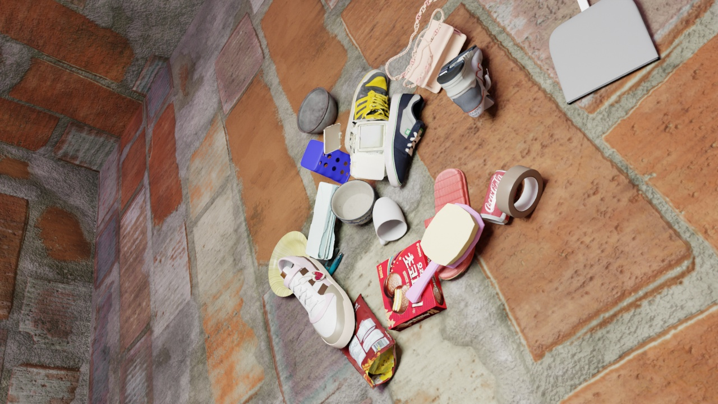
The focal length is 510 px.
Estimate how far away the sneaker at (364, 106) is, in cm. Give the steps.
Edge pixels: (368, 72), (351, 152)
True span across the line of sight ≈ 21.2 cm
Span in the image = √((368 − 351)² + (152 − 72)²) = 82 px
Distance from the camera = focal length × true span ÷ span in the image = 510 × 21.2 ÷ 82 = 131.9 cm
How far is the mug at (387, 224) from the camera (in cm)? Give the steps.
Edge pixels: (381, 197), (395, 240)
True span across the line of sight ≈ 10.7 cm
Span in the image = √((395 − 381)² + (240 − 197)²) = 45 px
Distance from the camera = focal length × true span ÷ span in the image = 510 × 10.7 ÷ 45 = 121.3 cm
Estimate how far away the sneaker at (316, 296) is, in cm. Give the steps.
Edge pixels: (286, 256), (347, 344)
True span across the line of sight ≈ 25.7 cm
Span in the image = √((347 − 286)² + (344 − 256)²) = 107 px
Distance from the camera = focal length × true span ÷ span in the image = 510 × 25.7 ÷ 107 = 122.5 cm
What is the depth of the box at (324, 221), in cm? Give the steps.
Edge pixels: (330, 183), (318, 260)
True span across the line of sight ≈ 20.1 cm
Span in the image = √((330 − 318)² + (260 − 183)²) = 78 px
Distance from the camera = focal length × true span ÷ span in the image = 510 × 20.1 ÷ 78 = 131.4 cm
